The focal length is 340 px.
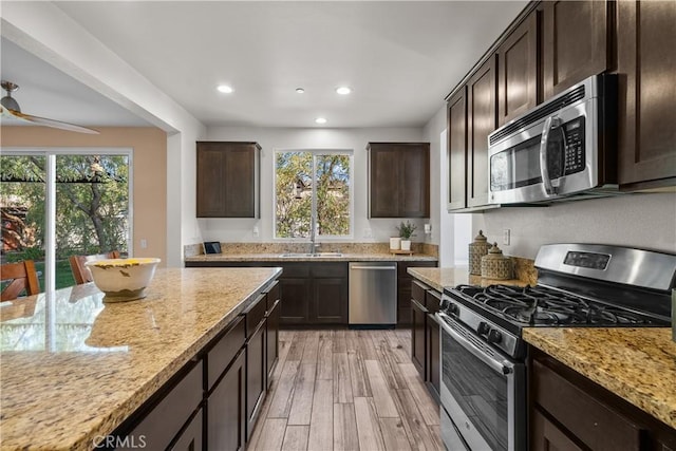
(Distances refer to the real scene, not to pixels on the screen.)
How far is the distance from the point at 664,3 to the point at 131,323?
1983mm

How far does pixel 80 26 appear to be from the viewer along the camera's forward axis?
7.43 feet

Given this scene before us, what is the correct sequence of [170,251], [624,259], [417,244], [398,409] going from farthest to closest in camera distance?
1. [417,244]
2. [170,251]
3. [398,409]
4. [624,259]

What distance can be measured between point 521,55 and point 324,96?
6.75 feet

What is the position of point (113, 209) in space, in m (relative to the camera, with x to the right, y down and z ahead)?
(-3.06, -0.22, 4.64)

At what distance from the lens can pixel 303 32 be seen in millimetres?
2322

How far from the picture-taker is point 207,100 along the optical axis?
12.0 ft

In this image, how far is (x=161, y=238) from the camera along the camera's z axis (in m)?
4.54

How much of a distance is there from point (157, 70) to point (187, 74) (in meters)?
0.23

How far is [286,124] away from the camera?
4.48 meters

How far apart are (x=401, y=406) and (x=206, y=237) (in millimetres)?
3364

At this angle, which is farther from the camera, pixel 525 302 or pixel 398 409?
pixel 398 409

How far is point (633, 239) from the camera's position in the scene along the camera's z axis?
1.49 m

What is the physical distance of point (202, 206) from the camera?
4.31m

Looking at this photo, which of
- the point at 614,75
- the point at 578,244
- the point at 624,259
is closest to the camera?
the point at 614,75

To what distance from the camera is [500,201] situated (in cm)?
195

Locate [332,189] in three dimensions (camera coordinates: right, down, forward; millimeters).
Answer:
(-82, -506, 4785)

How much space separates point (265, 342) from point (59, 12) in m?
2.43

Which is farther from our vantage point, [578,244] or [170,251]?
[170,251]

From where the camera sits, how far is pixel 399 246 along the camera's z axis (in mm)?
4465

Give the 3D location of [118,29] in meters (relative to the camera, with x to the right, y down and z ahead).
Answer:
(-1.48, -1.32, 2.29)

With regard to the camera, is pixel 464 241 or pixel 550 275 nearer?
pixel 550 275

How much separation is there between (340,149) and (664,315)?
12.8ft
